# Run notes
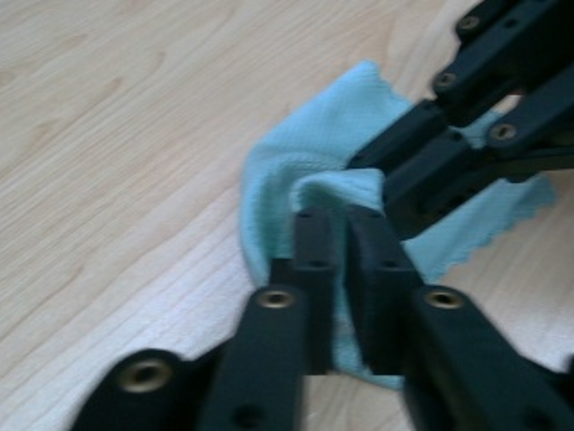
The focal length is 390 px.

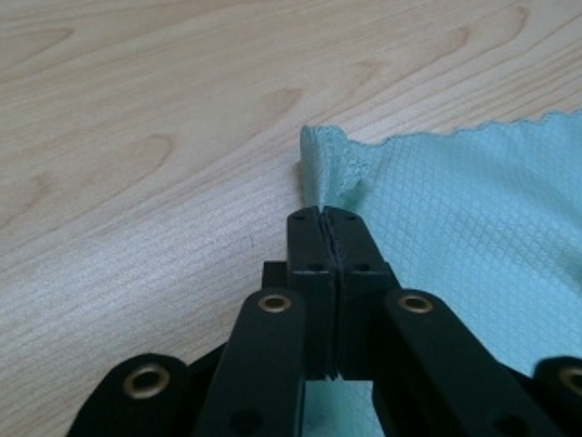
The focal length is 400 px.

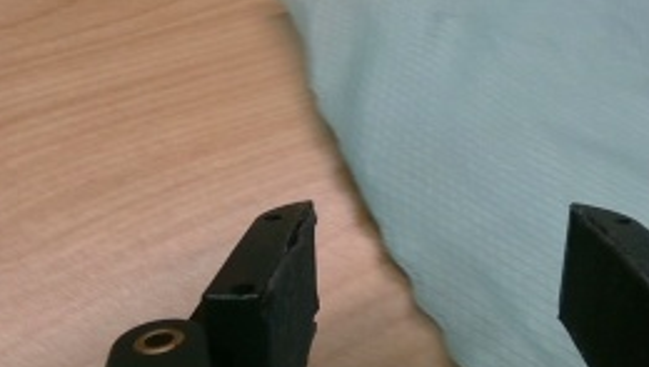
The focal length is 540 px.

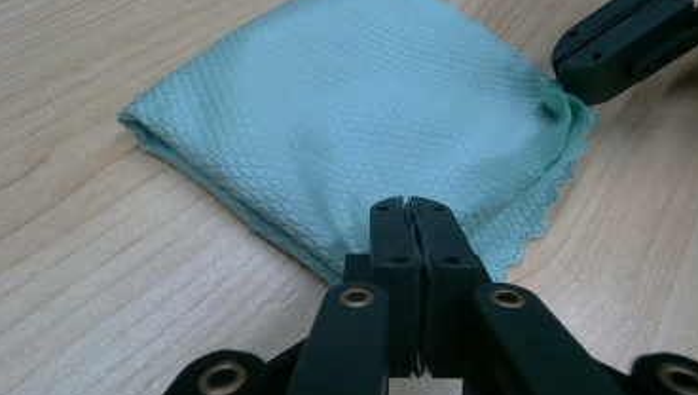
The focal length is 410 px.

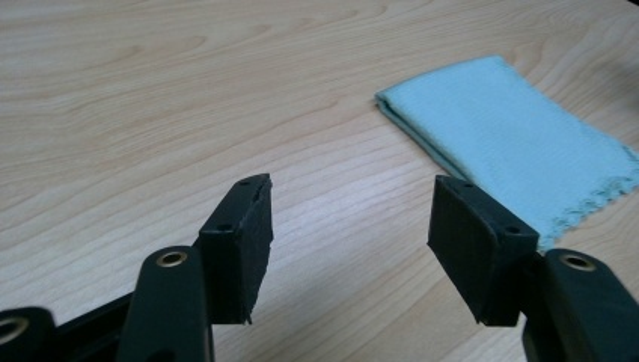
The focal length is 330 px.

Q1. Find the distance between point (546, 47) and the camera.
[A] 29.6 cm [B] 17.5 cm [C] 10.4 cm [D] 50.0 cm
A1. [A]

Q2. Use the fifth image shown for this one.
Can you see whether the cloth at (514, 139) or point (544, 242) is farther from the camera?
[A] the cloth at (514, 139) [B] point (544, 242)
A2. [A]

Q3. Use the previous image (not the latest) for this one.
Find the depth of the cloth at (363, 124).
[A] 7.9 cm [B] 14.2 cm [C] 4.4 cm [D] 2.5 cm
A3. [B]

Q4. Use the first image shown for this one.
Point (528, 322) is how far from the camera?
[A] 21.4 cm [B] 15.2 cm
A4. [B]

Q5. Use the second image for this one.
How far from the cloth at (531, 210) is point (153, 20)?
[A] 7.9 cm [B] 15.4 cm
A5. [B]

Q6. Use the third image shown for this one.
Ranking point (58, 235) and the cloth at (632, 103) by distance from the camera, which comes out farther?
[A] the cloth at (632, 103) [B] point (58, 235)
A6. [A]

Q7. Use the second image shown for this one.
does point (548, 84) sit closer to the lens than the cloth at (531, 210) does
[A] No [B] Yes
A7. [A]

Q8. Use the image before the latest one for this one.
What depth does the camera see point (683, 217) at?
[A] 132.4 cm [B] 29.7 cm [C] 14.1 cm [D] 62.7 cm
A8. [C]

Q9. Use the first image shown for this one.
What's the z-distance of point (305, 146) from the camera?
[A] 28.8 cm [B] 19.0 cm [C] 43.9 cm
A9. [B]

